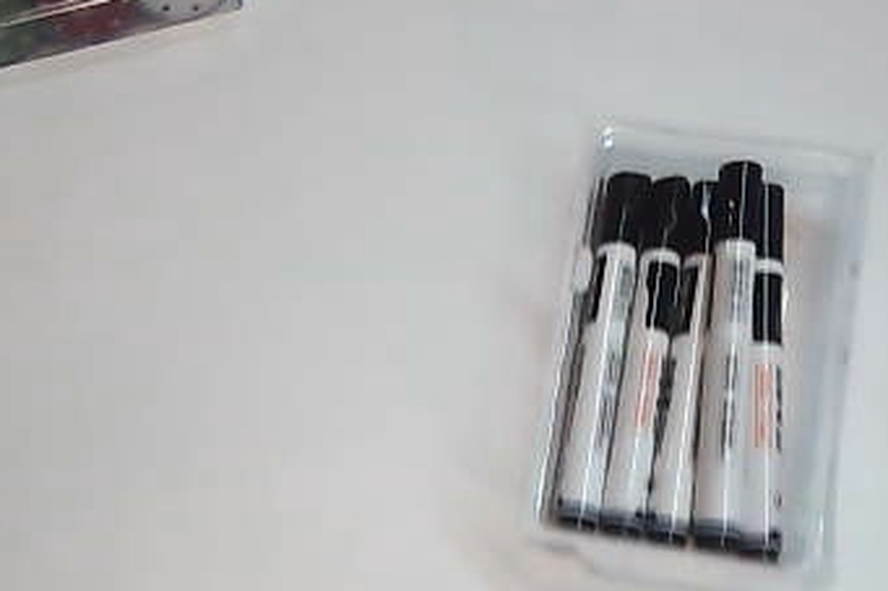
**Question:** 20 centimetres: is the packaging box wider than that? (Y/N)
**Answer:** N

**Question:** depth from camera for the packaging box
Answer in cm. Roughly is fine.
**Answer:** 43 centimetres

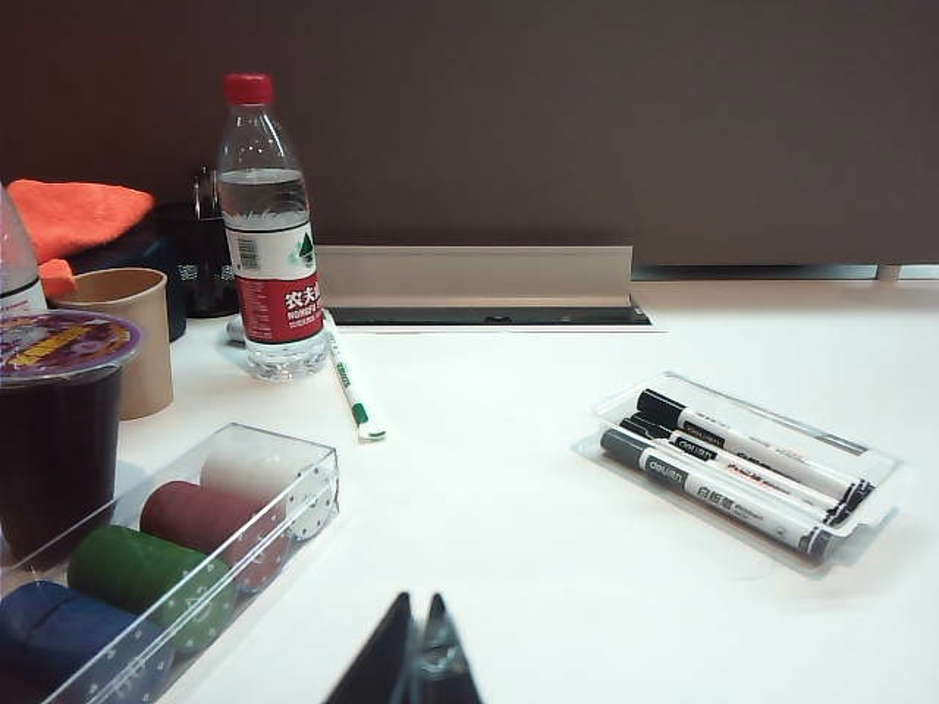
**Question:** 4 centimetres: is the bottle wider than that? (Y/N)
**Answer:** Y

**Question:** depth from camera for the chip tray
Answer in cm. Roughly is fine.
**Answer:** 29 centimetres

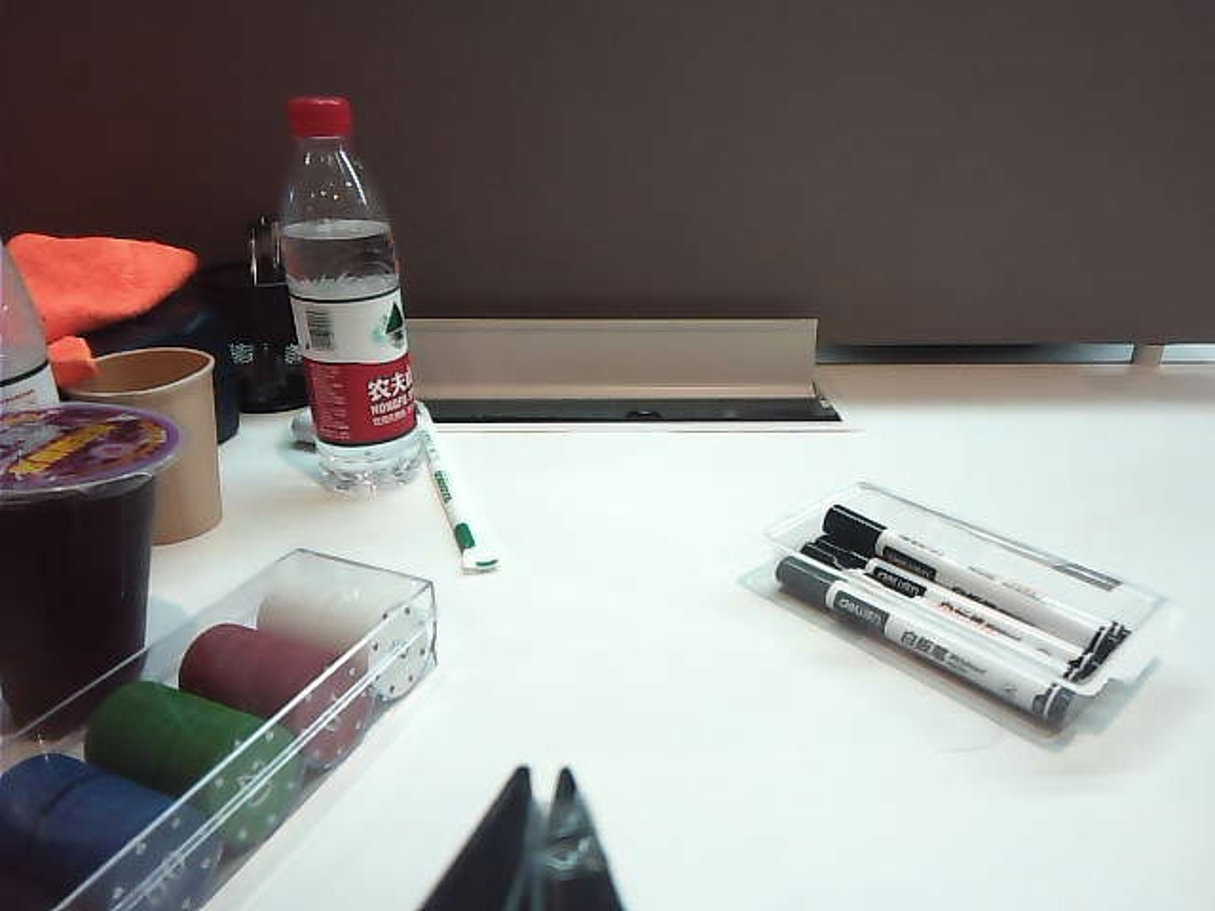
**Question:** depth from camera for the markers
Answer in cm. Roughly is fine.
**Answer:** 40 centimetres

